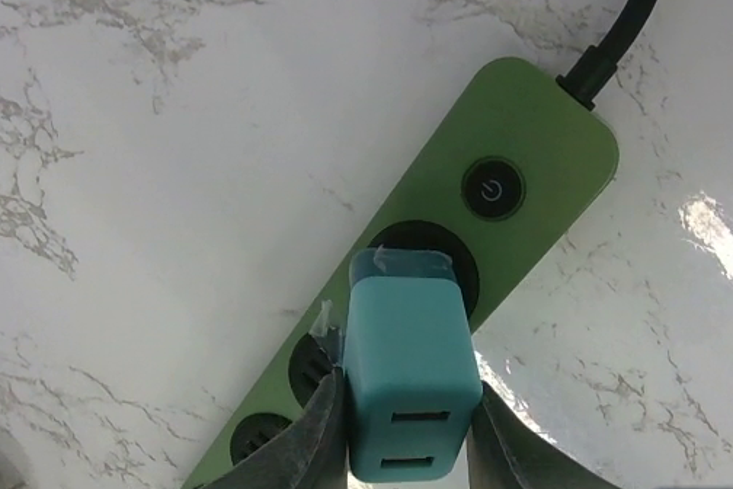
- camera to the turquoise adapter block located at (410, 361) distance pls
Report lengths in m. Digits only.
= 0.123
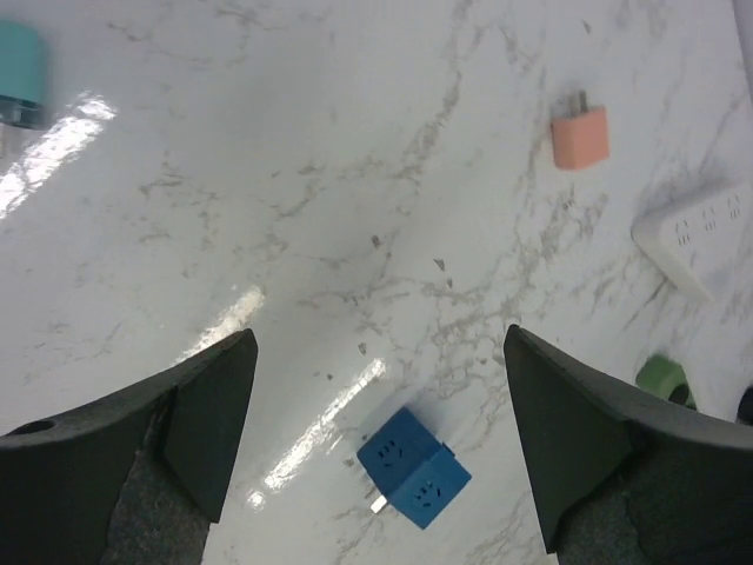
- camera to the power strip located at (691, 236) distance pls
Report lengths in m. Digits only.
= 0.460
